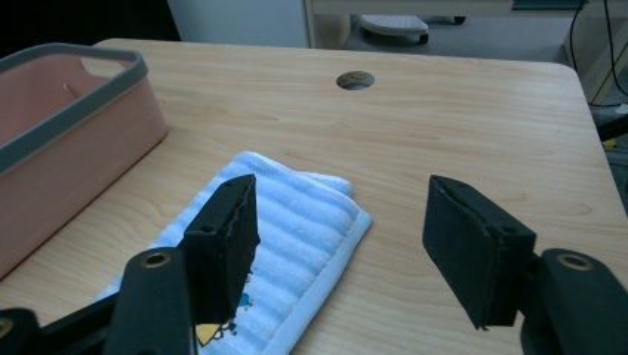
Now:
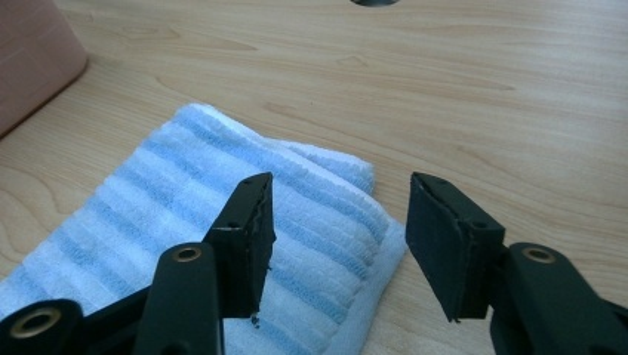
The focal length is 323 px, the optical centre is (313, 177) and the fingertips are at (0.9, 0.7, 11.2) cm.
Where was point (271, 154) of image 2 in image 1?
[292, 177]
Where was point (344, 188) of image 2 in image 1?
[333, 192]
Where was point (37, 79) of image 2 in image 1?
[143, 141]
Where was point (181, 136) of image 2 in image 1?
[240, 169]
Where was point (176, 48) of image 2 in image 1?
[225, 119]
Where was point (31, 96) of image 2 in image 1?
[138, 152]
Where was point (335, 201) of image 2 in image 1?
[329, 199]
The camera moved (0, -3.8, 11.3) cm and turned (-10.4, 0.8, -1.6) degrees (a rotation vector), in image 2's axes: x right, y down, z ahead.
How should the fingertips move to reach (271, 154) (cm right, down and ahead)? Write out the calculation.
In image 1: (292, 177)
Lens distortion: small
Without the rotation = (292, 177) rotated by (10.4, -0.8, 1.6) degrees = (288, 117)
Parallax in y = 117 − 154 = -37 px
Pixels from centre = 117 − 177 = -60 px
Depth = (focal length × move down − pixels from centre × move ahead) / parallax = (323 × (-3.8) − (-60) × 11.3) / (-37) = (-1227.4 − (-678)) / (-37) = -549.4 / (-37) = 14.8 cm
Right of the camera = (x − centre x) × depth / focal length = (271 − 313) × 14.8 / 323 = -1.9 cm
Down from the camera = (y − centre y) × depth / focal length = (154 − 177) × 14.8 / 323 = -1.1 cm
From the fingertips = (right, down, depth) − fingertips = (-1.9, -1.1, 14.8) − (0.9, 0.7, 11.2) = (-2.8, -1.8, 3.6) cm
Would the fingertips close on that exact spot? no
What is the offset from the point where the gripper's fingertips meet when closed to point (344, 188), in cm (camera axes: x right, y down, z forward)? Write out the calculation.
In image 1: (333, 192)
Lens distortion: small
Without the rotation = (333, 192) rotated by (10.4, -0.8, 1.6) degrees = (329, 134)
Parallax in y = 134 − 188 = -54 px
Pixels from centre = 134 − 177 = -43 px
Depth = (focal length × move down − pixels from centre × move ahead) / parallax = (323 × (-3.8) − (-43) × 11.3) / (-54) = (-1227.4 − (-485.9)) / (-54) = -741.5 / (-54) = 13.7 cm
Right of the camera = (x − centre x) × depth / focal length = (344 − 313) × 13.7 / 323 = 1.3 cm
Down from the camera = (y − centre y) × depth / focal length = (188 − 177) × 13.7 / 323 = 0.5 cm
From the fingertips = (right, down, depth) − fingertips = (1.3, 0.5, 13.7) − (0.9, 0.7, 11.2) = (0.4, -0.2, 2.5) cm
Would the fingertips close on that exact spot? no
